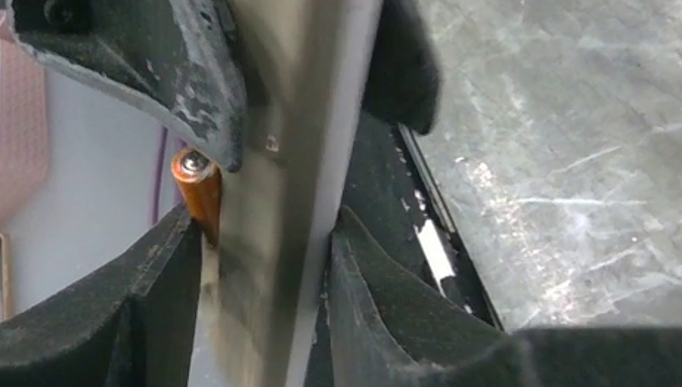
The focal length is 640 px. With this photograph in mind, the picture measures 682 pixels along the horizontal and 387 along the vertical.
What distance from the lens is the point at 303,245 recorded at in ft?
0.41

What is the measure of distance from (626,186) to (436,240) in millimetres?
87

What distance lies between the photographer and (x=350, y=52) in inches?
3.91

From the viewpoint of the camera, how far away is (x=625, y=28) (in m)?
0.28

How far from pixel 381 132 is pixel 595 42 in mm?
114

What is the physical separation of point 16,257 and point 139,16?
0.57 metres

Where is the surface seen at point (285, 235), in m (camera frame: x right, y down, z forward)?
(-0.011, 0.008, 0.122)

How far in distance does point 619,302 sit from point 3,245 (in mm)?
560

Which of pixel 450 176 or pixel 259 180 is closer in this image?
pixel 259 180

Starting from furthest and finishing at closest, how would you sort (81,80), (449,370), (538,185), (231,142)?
(538,185)
(81,80)
(231,142)
(449,370)

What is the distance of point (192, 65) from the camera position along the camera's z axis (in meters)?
0.10

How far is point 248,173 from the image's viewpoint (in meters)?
0.12

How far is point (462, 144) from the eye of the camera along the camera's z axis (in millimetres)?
315

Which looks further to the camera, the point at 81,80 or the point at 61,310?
the point at 81,80

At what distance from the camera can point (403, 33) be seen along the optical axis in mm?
113

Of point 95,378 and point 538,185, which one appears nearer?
point 95,378

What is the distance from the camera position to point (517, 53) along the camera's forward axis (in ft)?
1.00

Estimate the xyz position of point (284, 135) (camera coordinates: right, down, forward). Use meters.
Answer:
(-0.010, -0.010, 0.106)

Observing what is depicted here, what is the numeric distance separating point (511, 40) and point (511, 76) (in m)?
0.02

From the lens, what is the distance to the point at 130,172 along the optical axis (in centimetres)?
49.9

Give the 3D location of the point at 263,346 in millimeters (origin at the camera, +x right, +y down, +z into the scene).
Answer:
(-17, 33, 141)

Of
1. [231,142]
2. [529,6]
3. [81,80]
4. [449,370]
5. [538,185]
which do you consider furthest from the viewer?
[529,6]

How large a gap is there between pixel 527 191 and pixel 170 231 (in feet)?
0.67
